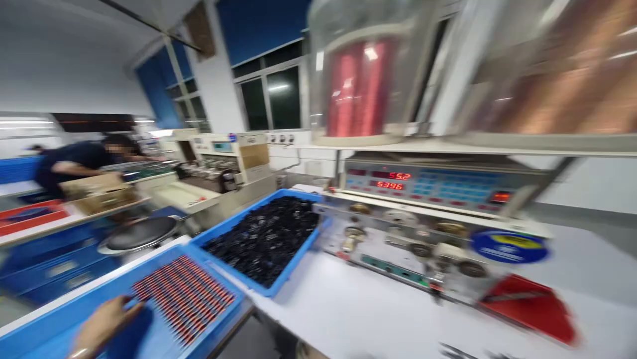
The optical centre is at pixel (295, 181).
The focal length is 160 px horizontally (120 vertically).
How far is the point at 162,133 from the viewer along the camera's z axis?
6.413 feet

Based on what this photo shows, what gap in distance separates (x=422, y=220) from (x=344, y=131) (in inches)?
11.90

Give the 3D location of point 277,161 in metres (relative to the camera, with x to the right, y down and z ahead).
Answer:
(-0.237, -0.344, 2.005)

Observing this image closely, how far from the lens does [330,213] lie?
37.5 centimetres

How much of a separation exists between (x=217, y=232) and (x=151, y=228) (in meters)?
0.602

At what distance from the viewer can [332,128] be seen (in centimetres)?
38.5

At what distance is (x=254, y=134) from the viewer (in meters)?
1.227

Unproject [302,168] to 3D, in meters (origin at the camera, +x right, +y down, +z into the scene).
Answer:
(0.089, -0.207, 1.916)

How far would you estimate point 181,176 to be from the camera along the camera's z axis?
4.899ft

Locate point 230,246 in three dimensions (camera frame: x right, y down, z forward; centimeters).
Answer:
(-23.5, 31.2, 56.3)

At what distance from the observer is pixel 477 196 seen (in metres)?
0.259

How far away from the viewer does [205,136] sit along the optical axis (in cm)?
126.9

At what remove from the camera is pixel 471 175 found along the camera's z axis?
0.249 metres

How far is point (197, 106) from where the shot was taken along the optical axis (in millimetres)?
3873
